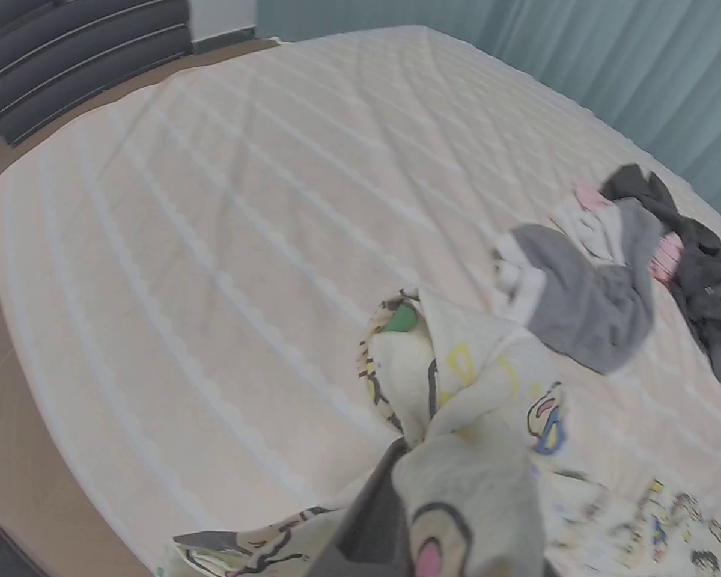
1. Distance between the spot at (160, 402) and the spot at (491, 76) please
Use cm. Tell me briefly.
That's roughly 107.2 centimeters.
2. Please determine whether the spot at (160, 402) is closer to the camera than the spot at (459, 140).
Yes.
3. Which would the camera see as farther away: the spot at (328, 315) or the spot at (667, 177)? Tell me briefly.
The spot at (667, 177) sits farther back.
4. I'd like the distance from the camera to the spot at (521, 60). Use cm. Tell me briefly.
The camera is 100.0 centimeters from the spot at (521, 60).
